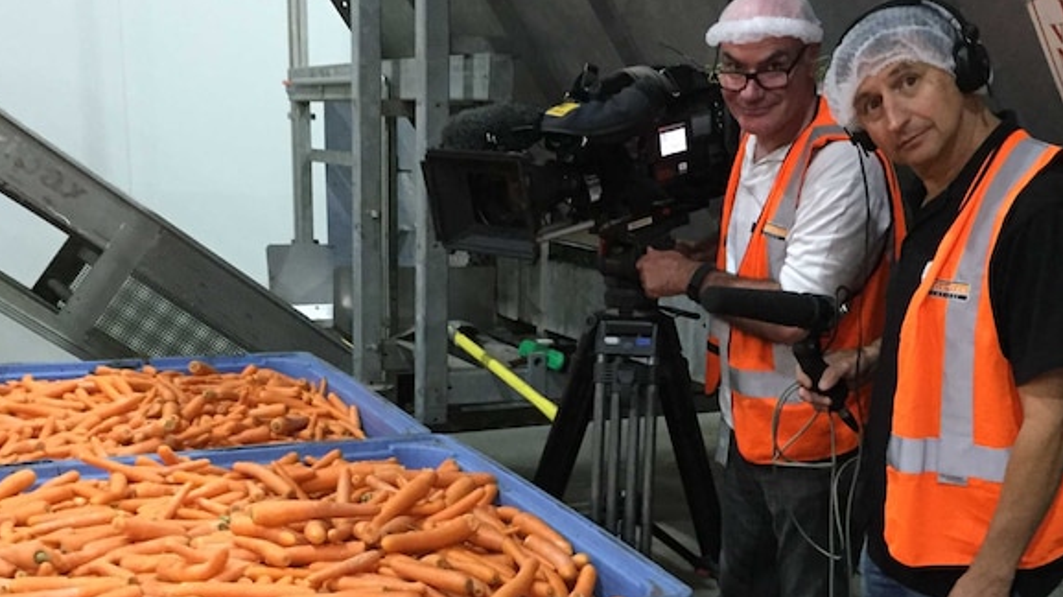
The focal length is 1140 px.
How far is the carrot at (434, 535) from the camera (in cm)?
217.0
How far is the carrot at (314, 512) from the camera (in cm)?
220.3
